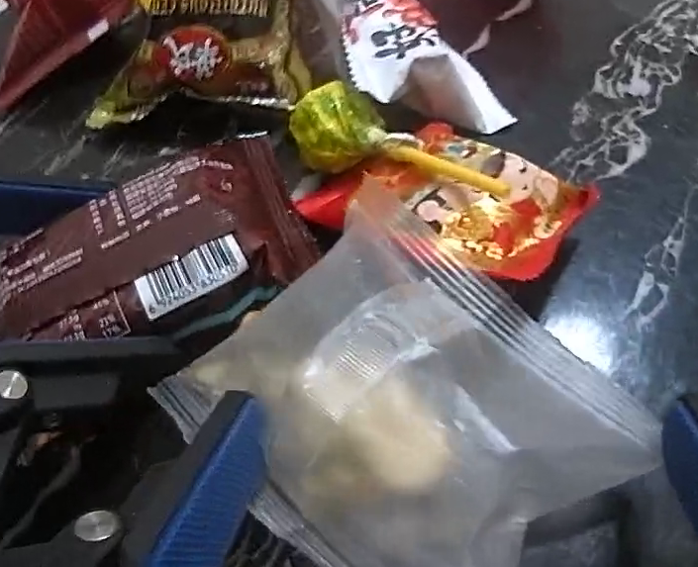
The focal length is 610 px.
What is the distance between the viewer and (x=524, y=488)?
0.121m

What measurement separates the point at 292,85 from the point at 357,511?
0.422ft

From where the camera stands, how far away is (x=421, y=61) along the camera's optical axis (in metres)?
0.165

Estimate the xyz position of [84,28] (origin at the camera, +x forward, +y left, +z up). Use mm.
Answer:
(213, 110, 97)

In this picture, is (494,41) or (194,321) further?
(494,41)

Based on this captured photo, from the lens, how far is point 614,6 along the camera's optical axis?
22.9 centimetres

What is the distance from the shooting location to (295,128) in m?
0.171

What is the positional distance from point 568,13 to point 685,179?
9.9 cm

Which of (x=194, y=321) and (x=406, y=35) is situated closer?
(x=194, y=321)

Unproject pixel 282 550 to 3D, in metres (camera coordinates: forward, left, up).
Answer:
(0.127, 0.017, -0.059)

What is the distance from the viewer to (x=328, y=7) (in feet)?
0.608

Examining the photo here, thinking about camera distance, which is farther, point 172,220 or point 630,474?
point 172,220

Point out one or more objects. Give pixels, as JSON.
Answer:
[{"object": "clear zip bag", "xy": [420, 429]}]

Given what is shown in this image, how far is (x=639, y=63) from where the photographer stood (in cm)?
20.6

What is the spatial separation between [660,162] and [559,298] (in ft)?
0.219

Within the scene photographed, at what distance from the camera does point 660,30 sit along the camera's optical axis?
0.715ft

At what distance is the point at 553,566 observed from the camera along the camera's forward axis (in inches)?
4.65
